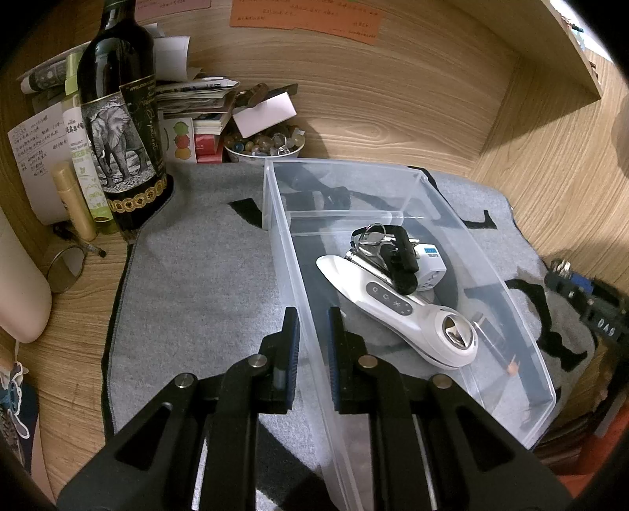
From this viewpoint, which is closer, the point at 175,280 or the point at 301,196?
the point at 175,280

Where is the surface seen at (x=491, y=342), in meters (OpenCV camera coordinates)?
(0.145, 0.073, 0.149)

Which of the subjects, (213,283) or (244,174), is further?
(244,174)

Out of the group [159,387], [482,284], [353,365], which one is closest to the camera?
[353,365]

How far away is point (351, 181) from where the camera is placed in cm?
21.4

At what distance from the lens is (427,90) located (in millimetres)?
312

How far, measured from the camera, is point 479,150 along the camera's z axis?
41.4cm

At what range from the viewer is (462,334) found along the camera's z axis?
148 mm

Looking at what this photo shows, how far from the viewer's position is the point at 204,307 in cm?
17.0

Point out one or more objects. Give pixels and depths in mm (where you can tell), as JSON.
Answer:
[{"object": "grey mat", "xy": [205, 275], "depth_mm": 188}, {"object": "white plug adapter", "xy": [431, 267], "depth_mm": 187}, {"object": "clear plastic bin", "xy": [417, 185]}, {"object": "dark wine bottle", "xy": [118, 130]}, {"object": "round mirror", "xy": [65, 267]}]

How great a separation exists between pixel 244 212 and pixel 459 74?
0.436 m

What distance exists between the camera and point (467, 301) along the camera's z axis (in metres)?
0.175

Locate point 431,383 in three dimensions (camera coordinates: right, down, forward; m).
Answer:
(0.038, 0.042, 0.063)

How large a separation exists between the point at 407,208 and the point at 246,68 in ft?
0.931

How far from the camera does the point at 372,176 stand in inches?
8.45

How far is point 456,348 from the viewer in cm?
14.1

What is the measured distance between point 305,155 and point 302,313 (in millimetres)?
327

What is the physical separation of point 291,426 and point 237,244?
0.523ft
